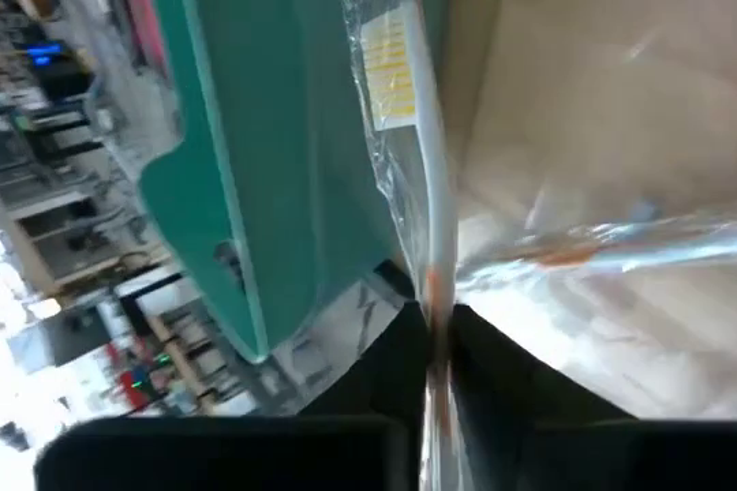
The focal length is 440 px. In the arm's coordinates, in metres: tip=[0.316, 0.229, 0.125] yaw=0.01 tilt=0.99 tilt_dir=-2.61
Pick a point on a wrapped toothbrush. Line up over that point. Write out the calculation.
Wrapped toothbrush: at (433, 295)
Going straight down, the gripper lands at: (670, 180)
Gap right in the image ≈ -0.003 m
Gap up in the image ≈ 0.012 m (as if seen from straight overhead; perspective puts the point's pixel below the landing spot)
Image right, in the arm's axes = (cos(yaw), sin(yaw)) = (cos(0.01), sin(0.01)) = (1.000, 0.010)
Image up, in the arm's axes = (-sin(yaw), cos(yaw)) = (-0.010, 1.000)
Move = gap right · image right + gap up · image up = -0.003 · (1.000, 0.010) + 0.012 · (-0.010, 1.000) = (-0.003, 0.012) m
Goal = tip + move = (0.316, 0.229) + (-0.003, 0.012) = (0.313, 0.241) m
Distance to move = √((-0.003)² + 0.012²) = 0.012 m
Lined up already (within 0.02 m)? 0.012 < 0.02, so yes
